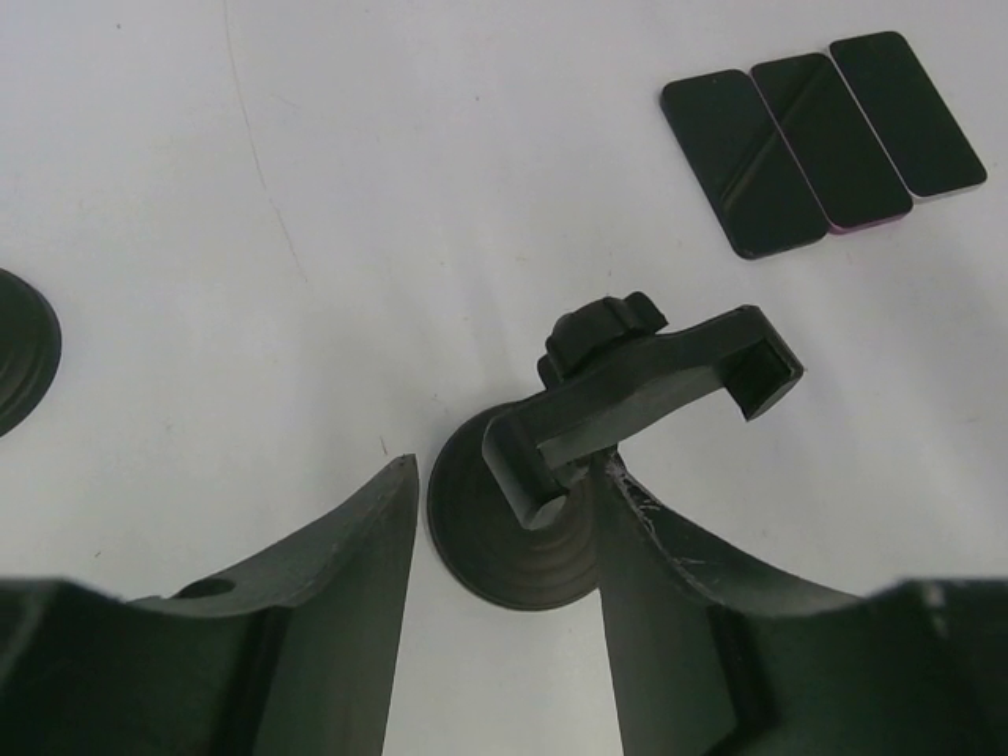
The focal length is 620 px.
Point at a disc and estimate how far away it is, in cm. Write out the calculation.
Position in the image: (529, 570)
Edge pixels: (444, 449), (578, 599)
Apparent size = √((578 - 444)² + (599 - 449)²) = 201 px
Real size ≈ 10.8 cm
Depth = focal length × real size / apparent size = 620 × 10.8 / 201 = 33.3 cm
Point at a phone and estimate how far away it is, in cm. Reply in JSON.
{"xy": [761, 197], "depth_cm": 42.2}
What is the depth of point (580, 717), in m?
0.314
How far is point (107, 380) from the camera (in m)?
0.346
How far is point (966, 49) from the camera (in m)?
0.497
